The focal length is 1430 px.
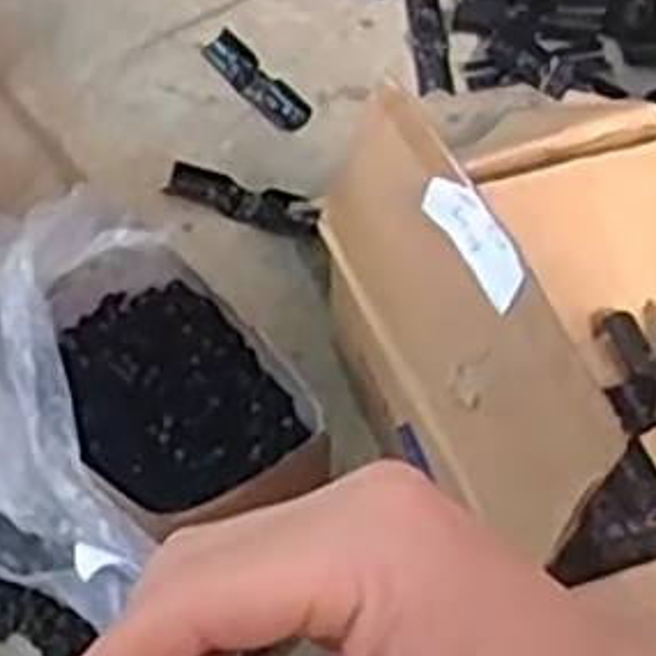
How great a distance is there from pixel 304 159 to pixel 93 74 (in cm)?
20.6

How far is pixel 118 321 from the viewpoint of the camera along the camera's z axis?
994 mm

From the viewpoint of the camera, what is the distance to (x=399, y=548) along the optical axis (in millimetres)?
287

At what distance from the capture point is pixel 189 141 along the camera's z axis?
3.811ft

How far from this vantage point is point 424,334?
858 millimetres

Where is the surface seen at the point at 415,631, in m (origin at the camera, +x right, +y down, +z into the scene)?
(0.017, 0.059, 0.281)

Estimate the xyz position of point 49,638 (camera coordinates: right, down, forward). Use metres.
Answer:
(-0.174, 0.195, 0.927)

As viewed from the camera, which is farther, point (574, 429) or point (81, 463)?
point (81, 463)

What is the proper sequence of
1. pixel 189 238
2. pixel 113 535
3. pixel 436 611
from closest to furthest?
1. pixel 436 611
2. pixel 113 535
3. pixel 189 238

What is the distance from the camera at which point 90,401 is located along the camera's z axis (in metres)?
0.972

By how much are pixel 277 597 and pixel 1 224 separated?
29.28 inches

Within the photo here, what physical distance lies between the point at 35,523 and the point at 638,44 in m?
0.668

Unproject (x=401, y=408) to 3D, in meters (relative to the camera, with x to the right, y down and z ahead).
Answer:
(0.046, 0.050, 0.901)

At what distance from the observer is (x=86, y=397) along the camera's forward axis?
3.190 feet

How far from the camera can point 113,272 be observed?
40.06 inches

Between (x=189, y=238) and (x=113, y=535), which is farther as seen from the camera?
(x=189, y=238)

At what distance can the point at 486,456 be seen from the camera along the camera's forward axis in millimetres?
811

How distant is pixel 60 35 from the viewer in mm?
1238

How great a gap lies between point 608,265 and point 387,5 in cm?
38.4

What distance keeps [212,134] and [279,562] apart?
2.969 ft

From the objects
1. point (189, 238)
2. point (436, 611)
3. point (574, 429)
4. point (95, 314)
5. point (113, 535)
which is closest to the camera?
point (436, 611)

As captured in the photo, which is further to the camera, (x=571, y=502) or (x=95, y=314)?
(x=95, y=314)

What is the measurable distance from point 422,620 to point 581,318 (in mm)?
720
